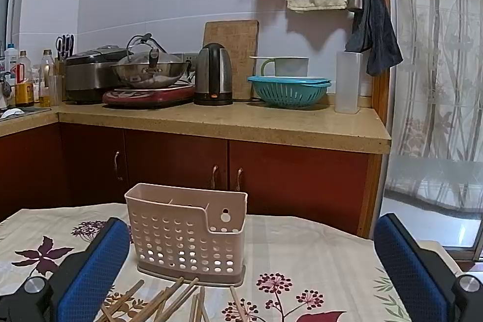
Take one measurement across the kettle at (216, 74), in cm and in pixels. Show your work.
True size: about 13.5 cm
Opposite edges: (195, 74), (231, 74)
Size in the image = 231 - 195 = 36 px
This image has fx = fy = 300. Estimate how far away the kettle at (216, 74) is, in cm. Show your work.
Depth = focal length * true size / size in the image = 300 * 13.5 / 36 = 112.5 cm
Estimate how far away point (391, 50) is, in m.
1.056
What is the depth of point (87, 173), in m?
1.016
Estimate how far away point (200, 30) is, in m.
1.362
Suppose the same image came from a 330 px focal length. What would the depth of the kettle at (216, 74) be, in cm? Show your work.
Depth = focal length * true size / size in the image = 330 * 13.5 / 36 = 123.8 cm
